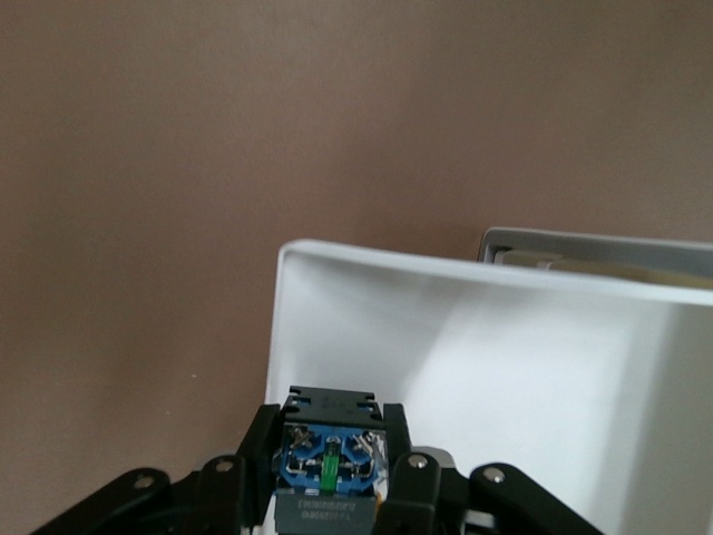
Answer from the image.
Query: Which has the larger distance to the camera, the button located at x=326, y=459 or pixel x=158, y=314? Tell me briefly.
Result: It would be pixel x=158, y=314.
Query: closest to cam between pixel x=349, y=22 and pixel x=320, y=376? Tell me briefly.
Result: Pixel x=320, y=376, it seems.
Query: camera to pixel x=460, y=506 distance pls
[meters] Tell me briefly.
Result: 0.105 m from the camera.
Query: Estimate the camera's range to pixel x=90, y=365. [meters] Tell me briefly.
Result: Somewhere near 0.314 m.
Query: please estimate depth for pixel x=263, y=144
[meters] Tell me briefly.
Result: Close to 0.309 m.
Query: What depth would a depth sensor at the camera report for pixel x=135, y=331 (meters)? Tell me briefly.
Result: Pixel x=135, y=331 sits about 0.316 m away.
Query: I'd like to know the distance between pixel x=263, y=144 and the button located at x=326, y=459. [meters] Tell me briefly.
Result: Straight line: 0.235 m.
